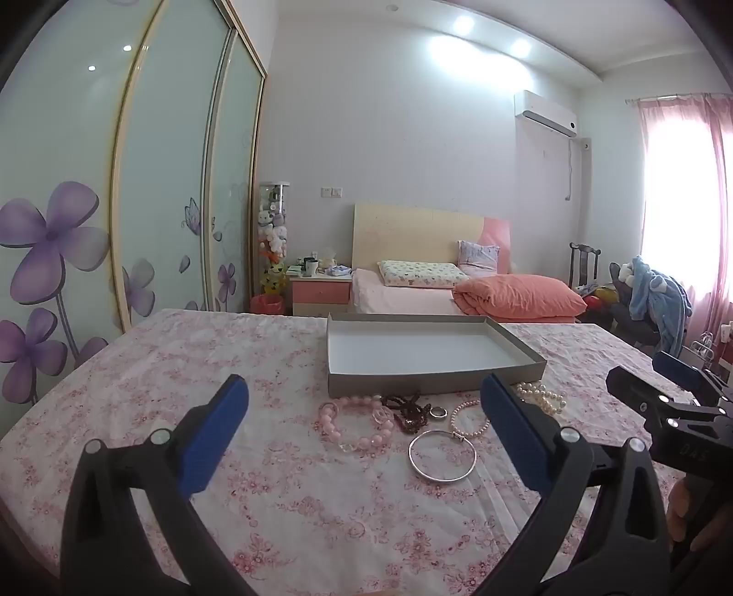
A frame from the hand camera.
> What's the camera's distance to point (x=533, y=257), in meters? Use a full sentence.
Seen from the camera, point (x=533, y=257) lies at a depth of 2.606 meters.
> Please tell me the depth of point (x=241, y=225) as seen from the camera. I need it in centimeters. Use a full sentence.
From the lens, point (x=241, y=225) is about 202.3 centimeters away.
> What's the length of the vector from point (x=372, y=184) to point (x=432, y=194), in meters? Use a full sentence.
The segment joining point (x=372, y=184) and point (x=432, y=194) has a length of 0.542 meters.
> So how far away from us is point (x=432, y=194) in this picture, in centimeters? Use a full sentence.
Measured from the camera, point (x=432, y=194) is 233.5 centimeters away.
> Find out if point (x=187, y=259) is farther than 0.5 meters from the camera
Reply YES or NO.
YES
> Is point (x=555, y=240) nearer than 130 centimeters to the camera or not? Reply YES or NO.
NO
